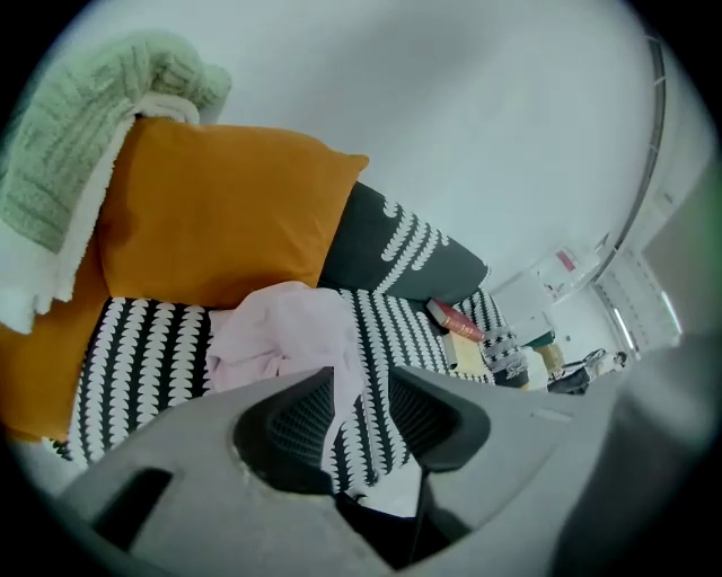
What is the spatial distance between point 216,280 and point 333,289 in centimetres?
35.3

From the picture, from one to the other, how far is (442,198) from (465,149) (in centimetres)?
16.8

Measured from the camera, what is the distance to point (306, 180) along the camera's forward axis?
9.30 inches

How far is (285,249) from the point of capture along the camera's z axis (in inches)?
11.23

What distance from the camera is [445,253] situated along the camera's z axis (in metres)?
0.610

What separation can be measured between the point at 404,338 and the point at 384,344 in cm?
9.6

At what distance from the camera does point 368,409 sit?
0.347 meters

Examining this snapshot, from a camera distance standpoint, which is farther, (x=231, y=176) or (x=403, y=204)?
(x=403, y=204)

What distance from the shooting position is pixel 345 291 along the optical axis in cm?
58.9

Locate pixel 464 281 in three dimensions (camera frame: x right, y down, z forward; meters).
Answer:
(0.506, -0.022, 0.762)

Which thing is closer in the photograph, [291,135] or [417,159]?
[291,135]

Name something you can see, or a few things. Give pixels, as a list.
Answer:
- cloth [283, 333]

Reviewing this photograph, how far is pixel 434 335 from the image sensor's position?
654 millimetres

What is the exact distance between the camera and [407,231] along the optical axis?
50.1 cm

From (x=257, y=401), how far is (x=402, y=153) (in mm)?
520

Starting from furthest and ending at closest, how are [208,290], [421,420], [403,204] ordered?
[403,204], [208,290], [421,420]

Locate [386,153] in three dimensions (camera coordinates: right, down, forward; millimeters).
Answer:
(64, -333, 364)

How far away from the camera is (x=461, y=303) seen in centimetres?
89.7
